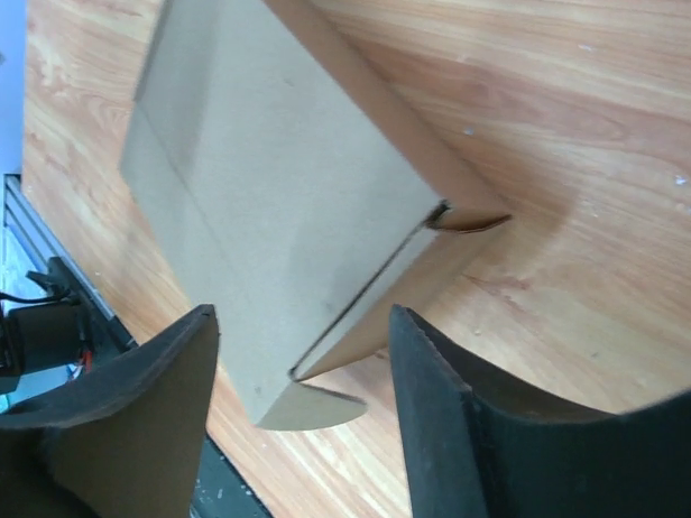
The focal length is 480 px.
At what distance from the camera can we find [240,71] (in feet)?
0.618

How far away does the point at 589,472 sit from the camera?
5.0 centimetres

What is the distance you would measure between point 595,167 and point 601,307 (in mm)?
45

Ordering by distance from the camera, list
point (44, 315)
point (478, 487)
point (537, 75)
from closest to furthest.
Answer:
point (478, 487), point (537, 75), point (44, 315)

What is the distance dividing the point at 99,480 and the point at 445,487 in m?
0.058

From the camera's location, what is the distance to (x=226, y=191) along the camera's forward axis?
0.667 ft

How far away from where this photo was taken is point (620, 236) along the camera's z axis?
0.158m

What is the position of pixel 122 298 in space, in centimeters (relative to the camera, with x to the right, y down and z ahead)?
(-19.7, 3.5, 40.9)

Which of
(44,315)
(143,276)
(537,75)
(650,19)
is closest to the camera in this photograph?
(650,19)

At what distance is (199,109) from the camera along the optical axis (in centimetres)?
21.0

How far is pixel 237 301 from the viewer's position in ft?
0.671

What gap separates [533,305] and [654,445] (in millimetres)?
142

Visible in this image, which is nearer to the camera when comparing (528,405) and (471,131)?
(528,405)

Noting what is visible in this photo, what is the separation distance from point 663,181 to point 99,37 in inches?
16.41

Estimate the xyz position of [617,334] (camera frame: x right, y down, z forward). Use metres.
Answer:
(0.086, 0.024, 0.161)

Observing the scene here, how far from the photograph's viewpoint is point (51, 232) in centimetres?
52.0

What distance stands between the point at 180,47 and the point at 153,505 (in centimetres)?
19.8

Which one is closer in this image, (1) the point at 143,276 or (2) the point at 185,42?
(2) the point at 185,42

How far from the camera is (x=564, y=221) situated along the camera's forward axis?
168 millimetres

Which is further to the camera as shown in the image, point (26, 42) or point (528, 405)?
point (26, 42)

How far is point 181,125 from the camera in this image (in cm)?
22.2

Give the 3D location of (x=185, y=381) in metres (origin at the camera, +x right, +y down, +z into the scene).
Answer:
(-0.036, 0.028, 0.106)

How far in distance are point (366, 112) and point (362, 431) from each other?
15.5 centimetres
